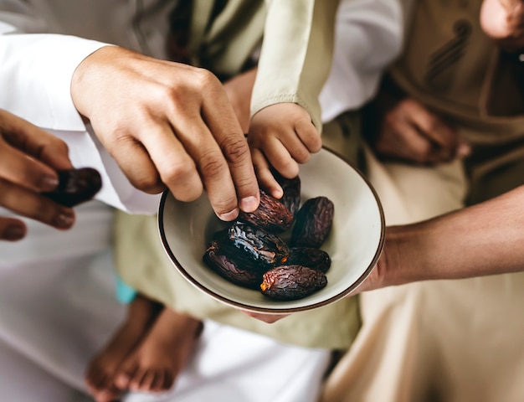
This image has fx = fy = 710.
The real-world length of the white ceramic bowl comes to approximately 14.5 cm.
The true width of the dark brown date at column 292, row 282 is 2.2 cm.
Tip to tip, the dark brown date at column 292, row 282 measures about 4.3 cm.
